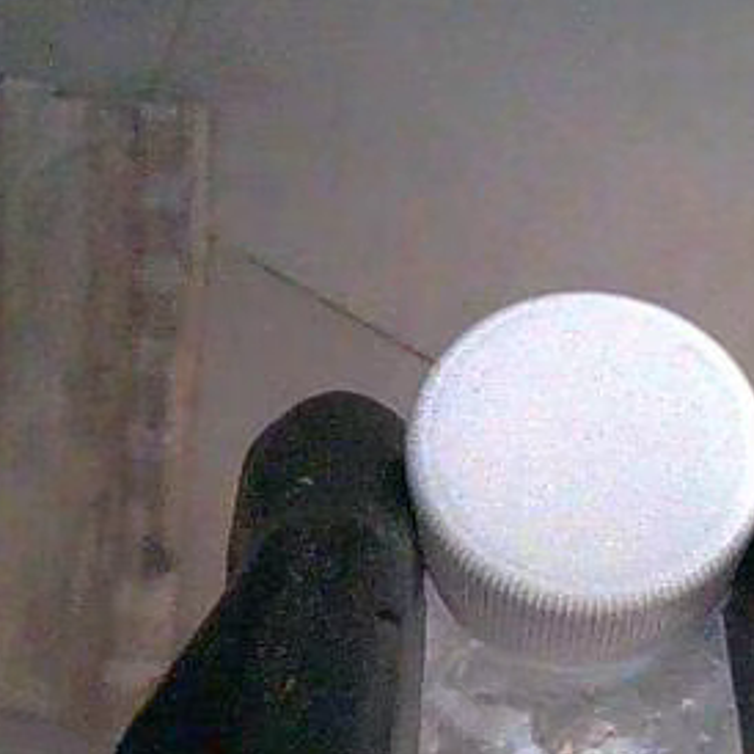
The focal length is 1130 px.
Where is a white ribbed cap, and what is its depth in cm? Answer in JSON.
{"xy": [590, 458], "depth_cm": 8.5}
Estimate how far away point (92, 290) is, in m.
0.724
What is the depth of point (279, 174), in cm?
69.4
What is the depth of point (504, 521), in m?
0.083
